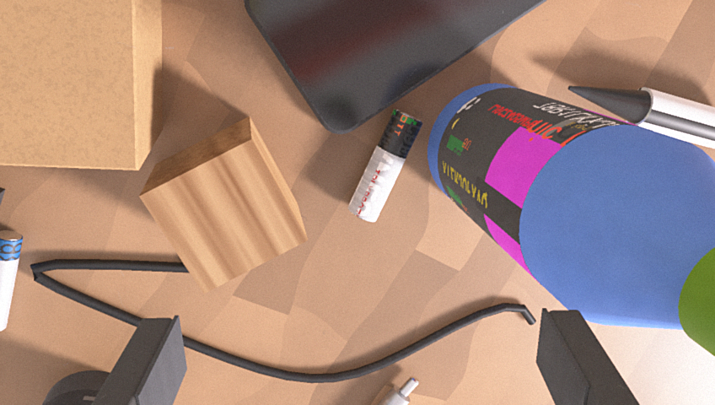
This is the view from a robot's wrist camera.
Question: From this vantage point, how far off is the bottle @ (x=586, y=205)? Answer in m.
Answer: 0.160 m

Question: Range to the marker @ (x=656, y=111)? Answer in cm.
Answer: 27.0 cm

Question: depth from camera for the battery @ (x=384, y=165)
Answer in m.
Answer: 0.259 m

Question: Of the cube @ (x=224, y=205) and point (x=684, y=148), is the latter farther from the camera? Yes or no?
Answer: no

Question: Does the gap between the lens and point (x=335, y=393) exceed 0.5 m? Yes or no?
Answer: no

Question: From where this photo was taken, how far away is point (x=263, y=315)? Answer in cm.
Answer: 28.6 cm

